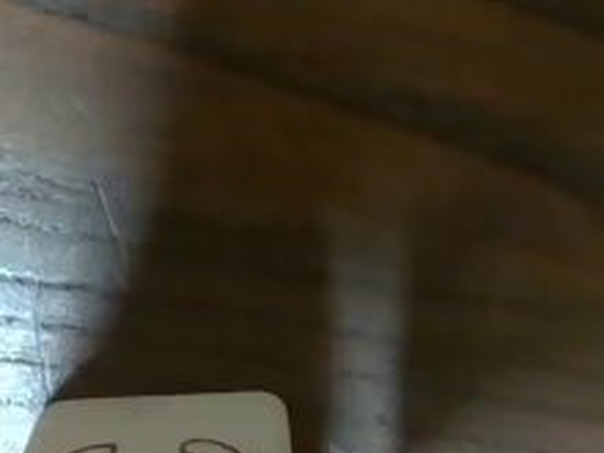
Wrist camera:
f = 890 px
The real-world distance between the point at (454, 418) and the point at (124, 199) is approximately 4.7 cm.
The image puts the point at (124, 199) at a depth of 9.8 cm.
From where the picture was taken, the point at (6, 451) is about 10.5 cm away.
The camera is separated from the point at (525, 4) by 9.6 cm.
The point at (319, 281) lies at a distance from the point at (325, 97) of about 2.0 cm.
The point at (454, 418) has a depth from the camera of 10.8 cm.
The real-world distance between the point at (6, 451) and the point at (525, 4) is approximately 7.7 cm.
